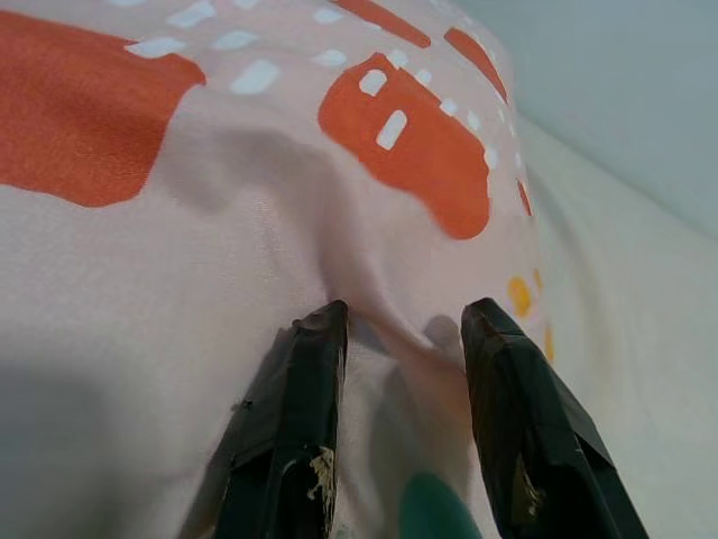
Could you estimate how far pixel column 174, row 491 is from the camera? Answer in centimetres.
7.3
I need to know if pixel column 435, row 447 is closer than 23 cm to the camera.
yes
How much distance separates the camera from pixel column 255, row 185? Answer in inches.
3.9
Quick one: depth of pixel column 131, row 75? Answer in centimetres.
8.9
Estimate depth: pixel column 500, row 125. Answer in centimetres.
20.5
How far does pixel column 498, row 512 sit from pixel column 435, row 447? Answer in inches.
1.3
